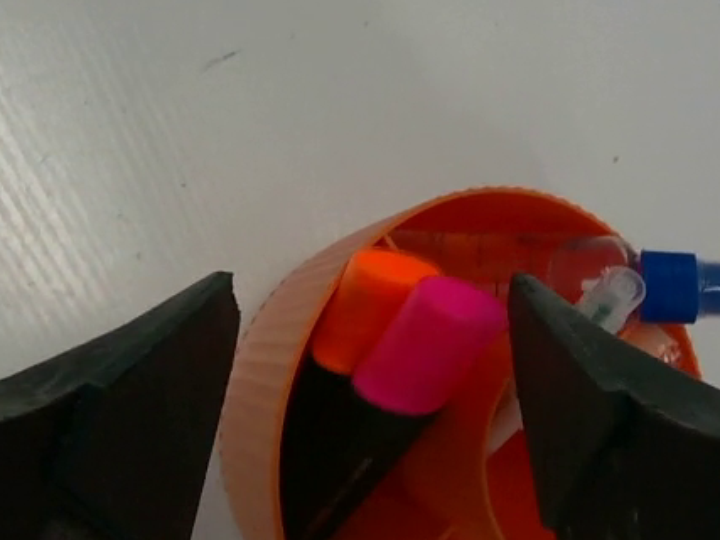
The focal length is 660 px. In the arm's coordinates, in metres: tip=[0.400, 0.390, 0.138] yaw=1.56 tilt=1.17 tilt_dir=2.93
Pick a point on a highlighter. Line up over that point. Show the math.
Highlighter: at (451, 319)
Where the gripper would land: (333, 299)
Offset right in the image ≈ 0.019 m
Offset up in the image ≈ -0.007 m
Image right, in the arm's axes = (cos(yaw), sin(yaw)) = (cos(1.56), sin(1.56)) = (0.011, 1.000)
Image up, in the arm's axes = (-sin(yaw), cos(yaw)) = (-1.000, 0.011)
Move = offset right · image right + offset up · image up = 0.019 · (0.011, 1.000) + (-0.007) · (-1.000, 0.011) = (0.007, 0.019) m
New position = tip + move = (0.400, 0.390) + (0.007, 0.019) = (0.407, 0.409) m
Distance to move = √(0.007² + 0.019²) = 0.02025 m
Lined up already (within 0.02 m)? 0.02025 ≥ 0.02, so no
